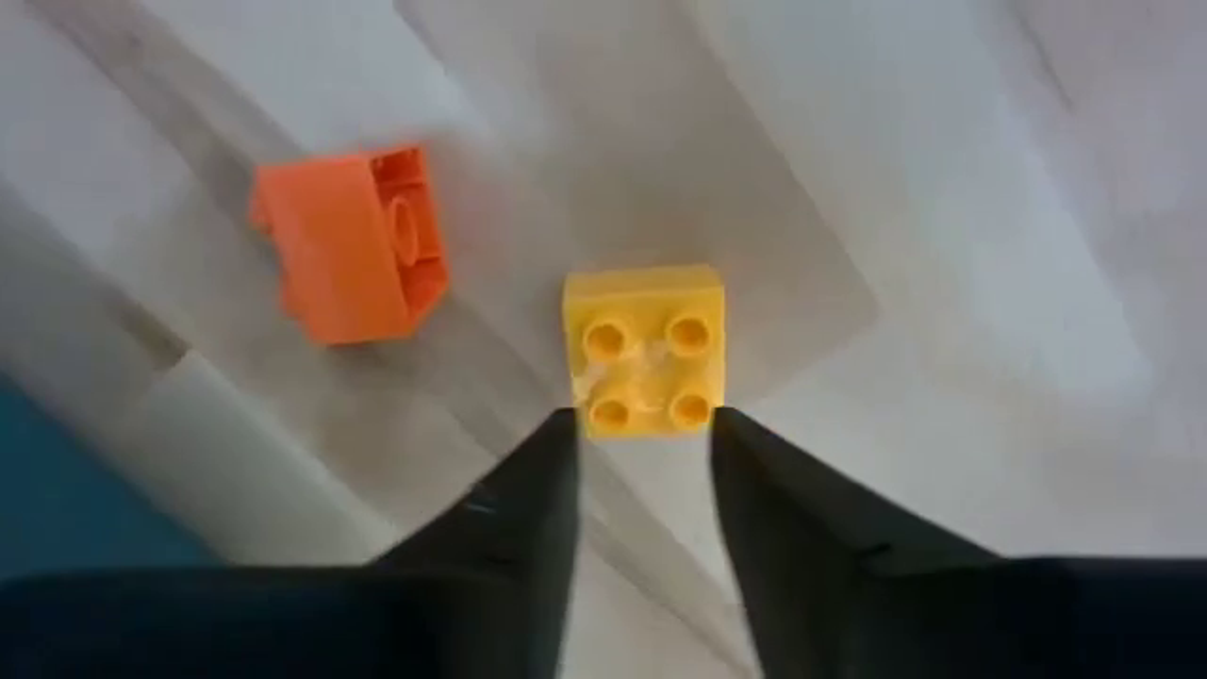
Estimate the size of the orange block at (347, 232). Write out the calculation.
Actual span ~ 3.2 cm
Opposite edges: (336, 157), (364, 340)
Span in the image = sqrt((364 - 336)**2 + (340 - 157)**2) = 185 px
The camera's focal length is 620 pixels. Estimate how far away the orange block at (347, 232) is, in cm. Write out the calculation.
Distance from the camera = focal length * actual span / span in the image = 620 * 3.2 / 185 = 10.7 cm
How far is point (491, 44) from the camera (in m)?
0.124
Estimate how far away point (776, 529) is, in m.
0.077
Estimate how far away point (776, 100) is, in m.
0.129
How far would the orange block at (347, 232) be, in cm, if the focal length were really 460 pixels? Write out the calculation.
Distance from the camera = focal length * actual span / span in the image = 460 * 3.2 / 185 = 8.0 cm
